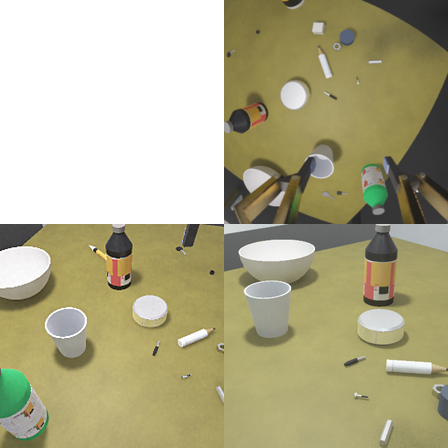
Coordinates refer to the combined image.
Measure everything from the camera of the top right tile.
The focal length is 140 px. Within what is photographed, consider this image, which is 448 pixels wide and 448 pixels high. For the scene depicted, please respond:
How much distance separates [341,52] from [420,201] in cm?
216.4

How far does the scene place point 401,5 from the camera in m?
1.003

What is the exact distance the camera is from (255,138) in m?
0.483

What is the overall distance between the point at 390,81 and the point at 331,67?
17.5 cm

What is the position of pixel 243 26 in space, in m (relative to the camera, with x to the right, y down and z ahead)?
(-0.347, -0.306, 0.388)

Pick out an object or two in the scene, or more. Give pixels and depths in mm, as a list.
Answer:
- cylinder [347, 37]: 344 mm
- marker [324, 64]: 380 mm
- can [294, 94]: 392 mm
- nut [336, 44]: 372 mm
- cup [323, 162]: 452 mm
- plug [331, 96]: 411 mm

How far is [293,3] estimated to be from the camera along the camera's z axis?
329 mm

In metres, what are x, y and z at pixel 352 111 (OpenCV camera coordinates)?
(0.049, -0.001, 0.423)

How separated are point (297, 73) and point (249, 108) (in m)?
0.179

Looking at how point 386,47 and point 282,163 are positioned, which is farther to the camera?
point 282,163

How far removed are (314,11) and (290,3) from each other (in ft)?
0.252

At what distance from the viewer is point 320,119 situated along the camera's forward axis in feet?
1.437

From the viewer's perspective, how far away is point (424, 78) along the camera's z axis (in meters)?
0.377

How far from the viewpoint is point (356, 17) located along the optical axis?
1.165ft

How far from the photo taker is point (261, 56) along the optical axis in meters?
0.408

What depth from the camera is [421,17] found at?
1.008 metres
